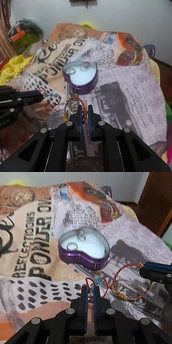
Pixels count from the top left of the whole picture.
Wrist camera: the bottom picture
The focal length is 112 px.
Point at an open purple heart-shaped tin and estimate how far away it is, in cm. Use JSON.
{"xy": [83, 258], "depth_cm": 20.2}
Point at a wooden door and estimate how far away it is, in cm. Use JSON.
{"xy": [167, 190], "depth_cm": 121.7}
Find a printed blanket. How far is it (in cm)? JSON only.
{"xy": [32, 293], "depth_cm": 13.7}
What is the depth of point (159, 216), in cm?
156.0
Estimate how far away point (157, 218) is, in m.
1.612
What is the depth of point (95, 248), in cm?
22.8
